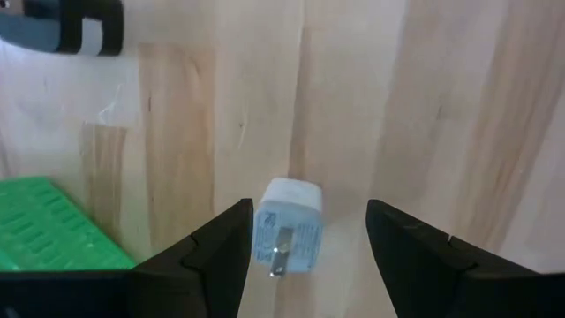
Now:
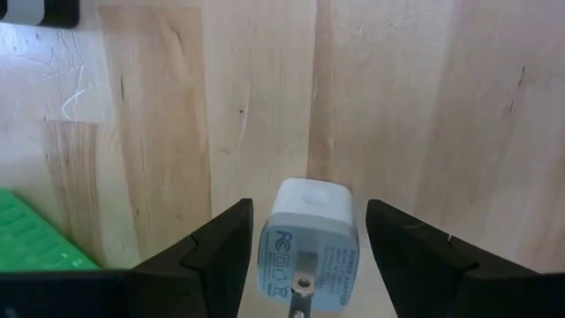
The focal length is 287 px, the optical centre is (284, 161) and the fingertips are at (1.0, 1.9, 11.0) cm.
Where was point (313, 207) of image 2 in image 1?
[292, 198]
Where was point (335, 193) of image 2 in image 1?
[309, 189]
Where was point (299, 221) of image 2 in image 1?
[282, 208]
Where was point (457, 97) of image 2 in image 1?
[396, 123]
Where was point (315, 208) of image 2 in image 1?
[294, 199]
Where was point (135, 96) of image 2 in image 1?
[159, 109]
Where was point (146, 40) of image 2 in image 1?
[172, 69]
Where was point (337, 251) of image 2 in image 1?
[307, 227]
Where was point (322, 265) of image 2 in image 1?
[296, 238]
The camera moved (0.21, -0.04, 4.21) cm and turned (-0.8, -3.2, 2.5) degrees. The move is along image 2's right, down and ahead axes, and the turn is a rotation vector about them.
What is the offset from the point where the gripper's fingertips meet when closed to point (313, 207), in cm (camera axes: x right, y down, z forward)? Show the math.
Same point in image 1: (292, 198)
Lens distortion: small
Corrected for the turn = (292, 198) rotated by (0.8, 3.2, -2.5) degrees = (310, 193)
Disparity in y = 193 − 207 = -14 px
Pixels from centre = 193 − 161 = 32 px
Depth = (focal length × move down − pixels from centre × move ahead) / disparity = (287 × (-0.04) − 32 × 4.21) / (-14) = (-11.48 − 134.72) / (-14) = -146.2 / (-14) = 10.4 cm
Right of the camera = (x − centre x) × depth / focal length = (313 − 284) × 10.4 / 287 = 1.1 cm
Down from the camera = (y − centre y) × depth / focal length = (207 − 161) × 10.4 / 287 = 1.7 cm
Offset = (right, down, depth) − fingertips = (1.1, 1.7, 10.4) − (1.0, 1.9, 11.0) = (0.1, -0.2, -0.6) cm
Between the fingers? yes
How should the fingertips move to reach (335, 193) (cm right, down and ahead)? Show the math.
Same point in image 1: (309, 189)
Lens distortion: small
Corrected for the turn = (309, 189) rotated by (0.8, 3.2, -2.5) degrees = (326, 184)
Disparity in x = 326 − 335 = -9 px, too small to triangulate
Depth ≈ 11.5 cm
Right of the camera = (x − centre x) × depth / focal length = (335 − 284) × 11.5 / 287 = 2.0 cm
Down from the camera = (y − centre y) × depth / focal length = (193 − 161) × 11.5 / 287 = 1.3 cm
Offset = (right, down, depth) − fingertips = (2.0, 1.3, 11.5) − (1.0, 1.9, 11.0) = (1.0, -0.6, 0.5) cm
Between the fingers? maybe
